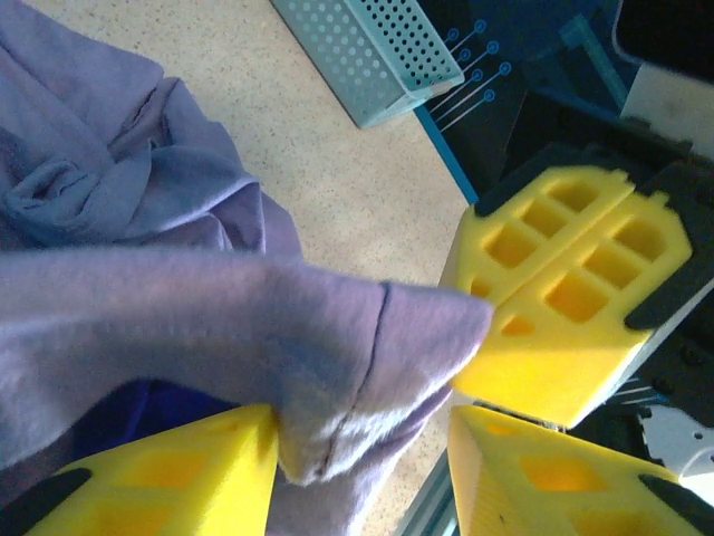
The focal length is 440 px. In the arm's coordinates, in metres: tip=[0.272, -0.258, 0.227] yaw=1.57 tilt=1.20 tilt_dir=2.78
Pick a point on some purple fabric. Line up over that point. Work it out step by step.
Purple fabric: pixel (212, 313)
Spot straight below the gripper: (362, 427)
Gap right in the image ≈ -0.036 m
Gap up in the image ≈ 0.015 m
Image right, in the arm's axes = (cos(yaw), sin(yaw)) = (cos(1.57), sin(1.57)) = (0.001, 1.000)
Image up, in the arm's axes = (-sin(yaw), cos(yaw)) = (-1.000, 0.001)
Move = gap right × image right + gap up × image up = -0.036 × (0.001, 1.000) + 0.015 × (-1.000, 0.001) = (-0.015, -0.036) m
New position = tip + move = (0.272, -0.258) + (-0.015, -0.036) = (0.257, -0.294) m
Distance to move = √((-0.015)² + (-0.036)²) = 0.039 m
Lined up already (within 0.02 m)? 0.039 ≥ 0.02, so no
